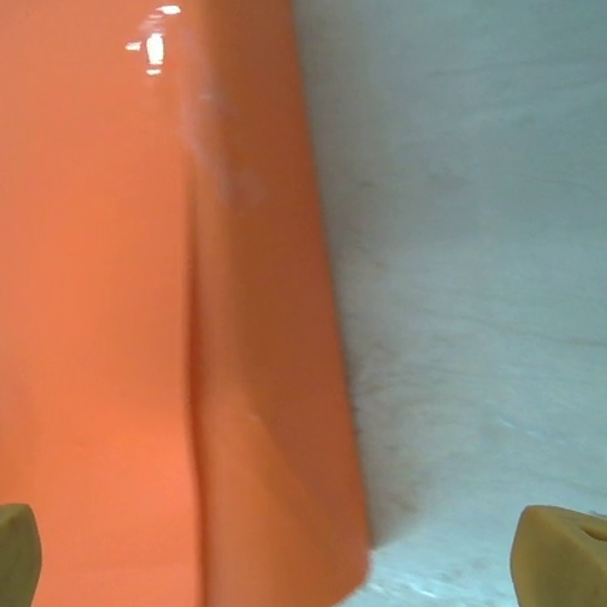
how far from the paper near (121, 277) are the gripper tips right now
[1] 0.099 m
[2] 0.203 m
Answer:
[1] 0.099 m
